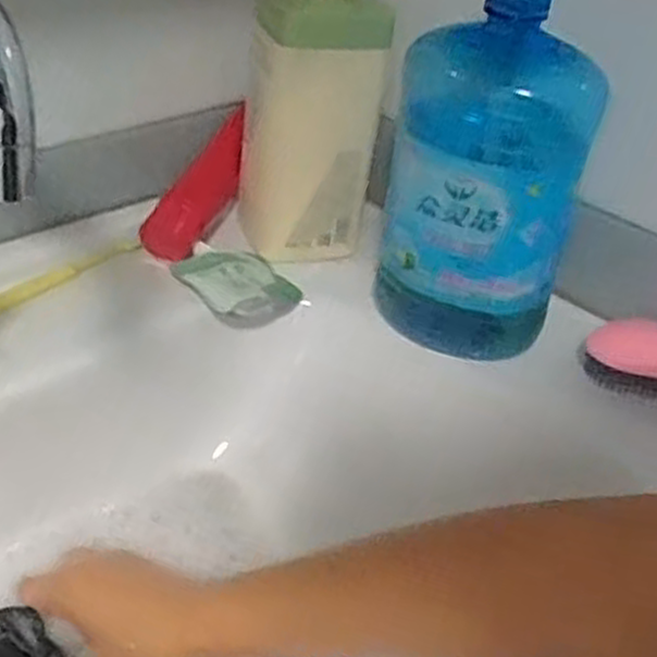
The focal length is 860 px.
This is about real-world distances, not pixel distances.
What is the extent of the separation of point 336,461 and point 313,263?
5.52 inches

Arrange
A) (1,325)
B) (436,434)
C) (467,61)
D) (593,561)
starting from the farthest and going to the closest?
(436,434), (1,325), (467,61), (593,561)

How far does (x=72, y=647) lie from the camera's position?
0.460 metres

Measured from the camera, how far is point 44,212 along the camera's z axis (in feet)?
1.908

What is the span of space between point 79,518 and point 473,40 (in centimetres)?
36.5

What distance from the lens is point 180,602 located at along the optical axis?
43.2cm

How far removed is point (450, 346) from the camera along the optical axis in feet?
1.809

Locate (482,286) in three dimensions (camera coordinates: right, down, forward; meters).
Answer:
(0.092, -0.025, 0.515)

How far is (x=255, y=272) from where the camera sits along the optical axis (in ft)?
1.912

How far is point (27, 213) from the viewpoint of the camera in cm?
57.5

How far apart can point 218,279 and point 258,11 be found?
0.559 feet

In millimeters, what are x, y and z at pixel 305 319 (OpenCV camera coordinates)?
(-16, -6, 579)

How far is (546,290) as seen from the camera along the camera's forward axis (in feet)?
1.684

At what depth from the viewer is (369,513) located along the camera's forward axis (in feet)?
1.870

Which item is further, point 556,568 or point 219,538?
point 219,538

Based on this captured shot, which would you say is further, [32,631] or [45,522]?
[45,522]

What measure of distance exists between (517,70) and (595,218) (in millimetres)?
151

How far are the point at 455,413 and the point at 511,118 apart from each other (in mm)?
197

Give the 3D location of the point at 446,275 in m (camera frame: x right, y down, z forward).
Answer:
(0.071, -0.032, 0.517)

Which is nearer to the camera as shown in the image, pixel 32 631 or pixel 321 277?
pixel 32 631

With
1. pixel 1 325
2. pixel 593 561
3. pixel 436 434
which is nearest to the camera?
pixel 593 561

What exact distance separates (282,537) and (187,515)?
6.3 cm

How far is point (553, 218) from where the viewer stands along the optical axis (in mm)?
479
